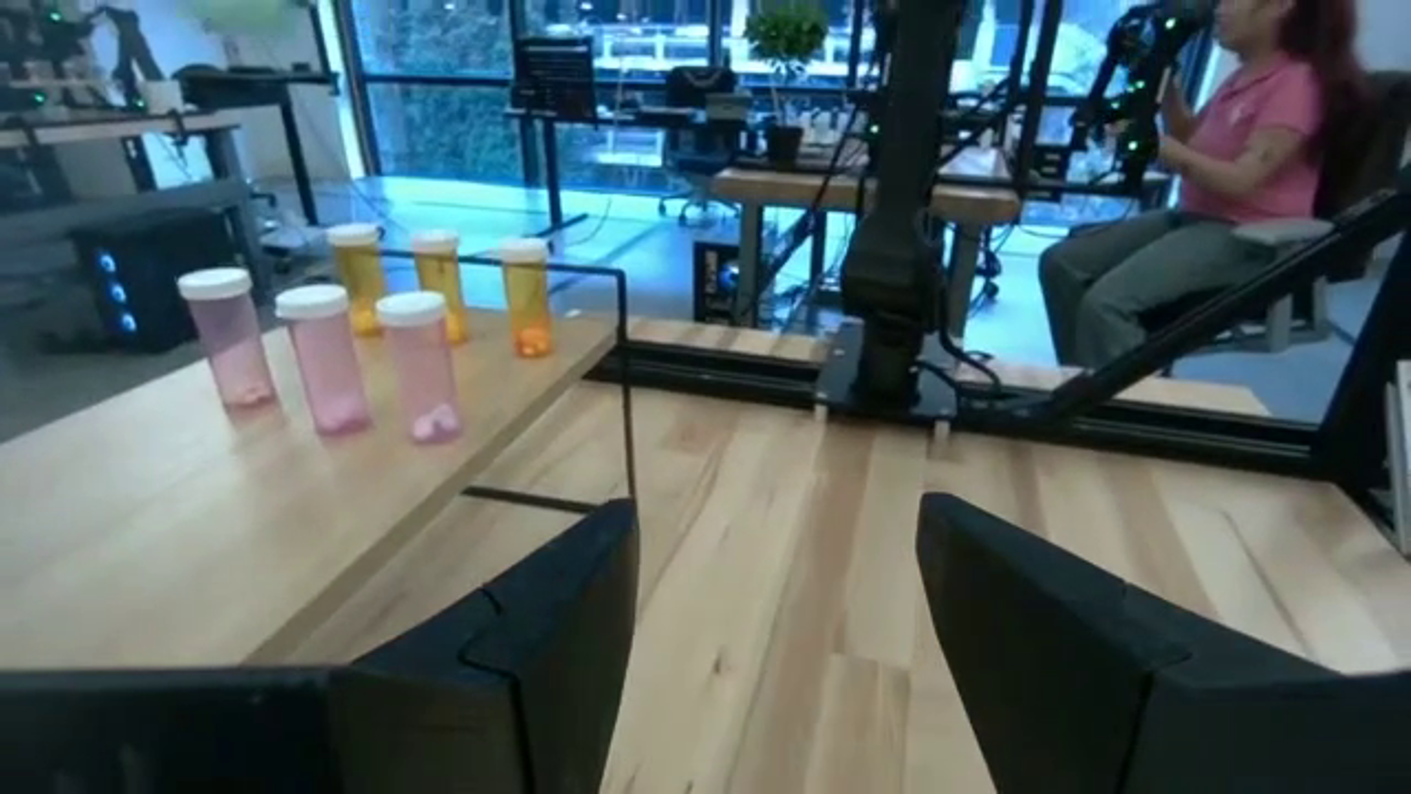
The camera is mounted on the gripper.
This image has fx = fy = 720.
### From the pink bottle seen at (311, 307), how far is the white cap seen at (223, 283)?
About 5.4 cm.

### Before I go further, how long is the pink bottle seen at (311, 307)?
About 6.4 cm.

